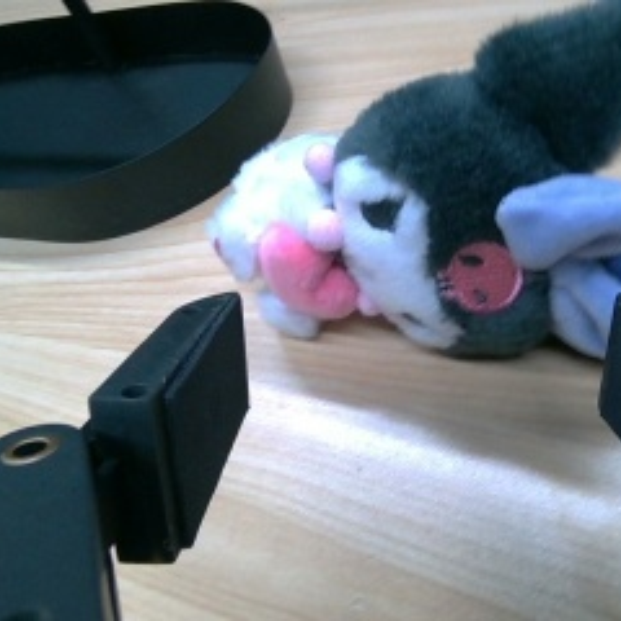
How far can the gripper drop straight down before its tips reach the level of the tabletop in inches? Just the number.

1.7

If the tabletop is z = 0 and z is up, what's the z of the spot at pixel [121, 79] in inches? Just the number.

0.0

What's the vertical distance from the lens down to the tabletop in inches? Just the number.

5.3

